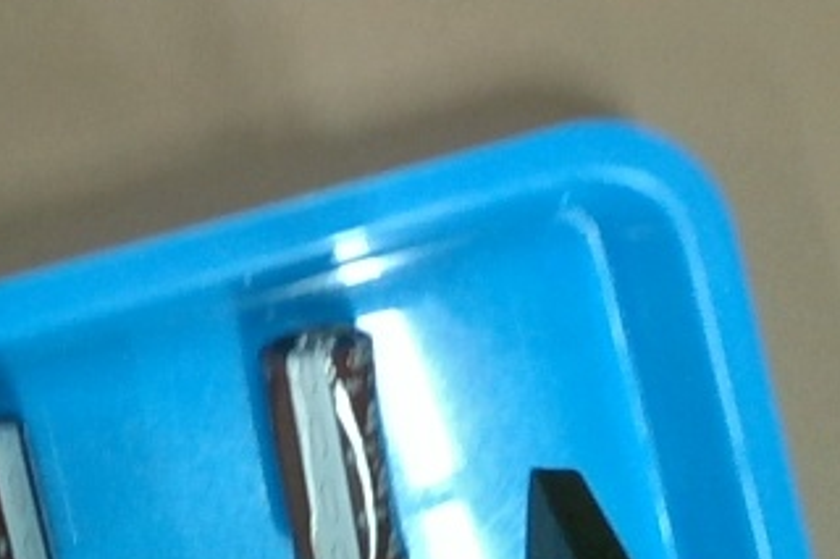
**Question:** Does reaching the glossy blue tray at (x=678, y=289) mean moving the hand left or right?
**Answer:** right

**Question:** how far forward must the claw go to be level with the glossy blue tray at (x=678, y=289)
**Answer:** 9.4 cm

